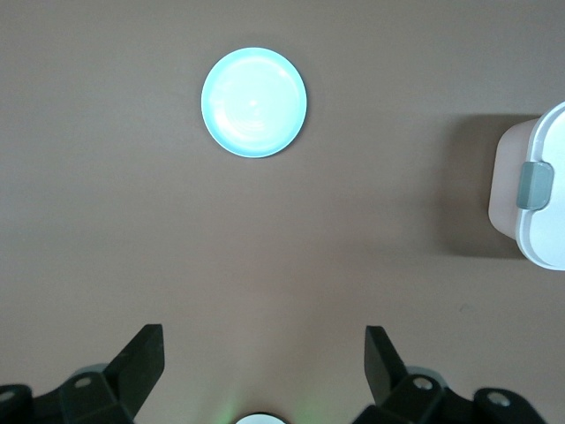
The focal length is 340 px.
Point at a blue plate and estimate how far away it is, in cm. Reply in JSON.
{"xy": [254, 102], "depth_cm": 60.4}
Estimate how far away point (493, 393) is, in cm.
9.7
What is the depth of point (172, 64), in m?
0.607
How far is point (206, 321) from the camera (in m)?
0.695
